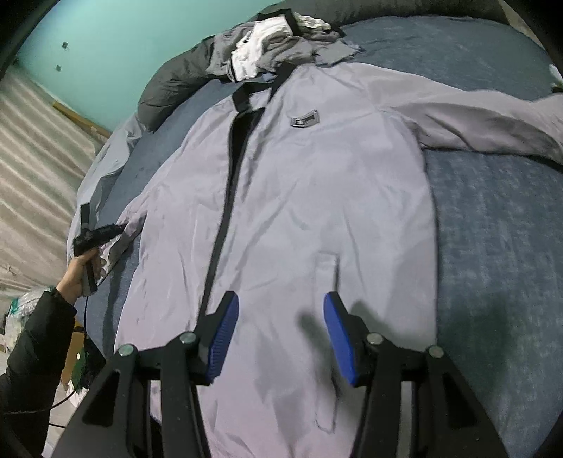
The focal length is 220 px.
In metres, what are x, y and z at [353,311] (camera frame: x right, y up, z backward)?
(0.051, -0.049, -0.143)

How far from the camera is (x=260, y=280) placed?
0.203 m

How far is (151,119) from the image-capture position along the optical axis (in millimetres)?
810

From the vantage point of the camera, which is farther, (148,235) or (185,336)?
(148,235)

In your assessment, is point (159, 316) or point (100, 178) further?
point (100, 178)

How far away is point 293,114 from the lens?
30.0cm

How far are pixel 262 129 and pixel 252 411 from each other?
36.9 cm

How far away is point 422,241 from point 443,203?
0.065 metres

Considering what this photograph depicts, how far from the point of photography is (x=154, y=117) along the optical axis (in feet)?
2.632

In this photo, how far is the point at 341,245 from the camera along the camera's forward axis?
0.590 ft

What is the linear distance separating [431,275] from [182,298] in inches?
11.15

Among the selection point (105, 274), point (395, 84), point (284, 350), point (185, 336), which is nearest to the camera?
point (185, 336)

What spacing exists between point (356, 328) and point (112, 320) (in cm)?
56.7

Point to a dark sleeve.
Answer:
(35, 338)

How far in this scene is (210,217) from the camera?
297mm

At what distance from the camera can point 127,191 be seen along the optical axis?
694 millimetres

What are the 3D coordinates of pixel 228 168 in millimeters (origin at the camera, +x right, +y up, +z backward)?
(-82, 115, -316)

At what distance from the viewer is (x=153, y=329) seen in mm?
262
